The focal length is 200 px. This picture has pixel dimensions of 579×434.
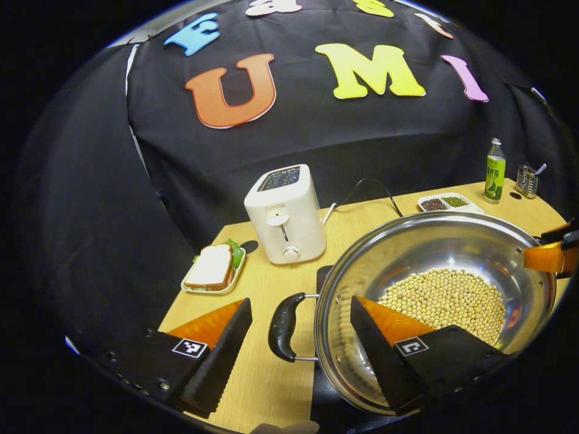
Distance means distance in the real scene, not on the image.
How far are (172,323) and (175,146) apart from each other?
0.562 m

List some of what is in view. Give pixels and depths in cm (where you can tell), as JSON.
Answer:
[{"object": "steel pot", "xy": [432, 241], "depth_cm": 18.9}, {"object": "sandwich", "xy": [213, 269], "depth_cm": 32.7}, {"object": "white toaster", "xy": [286, 214], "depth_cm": 29.7}, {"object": "black induction cooktop", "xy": [323, 277]}]

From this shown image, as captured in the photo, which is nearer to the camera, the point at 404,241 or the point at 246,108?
the point at 404,241

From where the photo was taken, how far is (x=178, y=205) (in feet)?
2.007

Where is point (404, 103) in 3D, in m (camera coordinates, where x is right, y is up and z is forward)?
(0.355, 0.417, 0.428)

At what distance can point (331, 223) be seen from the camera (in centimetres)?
45.7

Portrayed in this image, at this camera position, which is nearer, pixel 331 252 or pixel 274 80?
pixel 331 252

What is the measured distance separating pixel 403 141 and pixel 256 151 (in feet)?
1.495

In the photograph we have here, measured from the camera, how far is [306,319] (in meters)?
0.231

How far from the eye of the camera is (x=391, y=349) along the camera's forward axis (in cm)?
6.0

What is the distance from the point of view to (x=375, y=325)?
0.087 metres

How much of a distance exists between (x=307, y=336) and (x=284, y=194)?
22.8 cm

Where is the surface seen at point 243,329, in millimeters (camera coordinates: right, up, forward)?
(-34, -90, 113)

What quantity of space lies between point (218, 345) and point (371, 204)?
1.661 feet

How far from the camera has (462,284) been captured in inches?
5.61

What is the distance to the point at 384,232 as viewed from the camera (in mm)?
190

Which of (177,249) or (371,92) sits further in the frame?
(177,249)

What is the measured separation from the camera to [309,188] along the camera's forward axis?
29.8cm
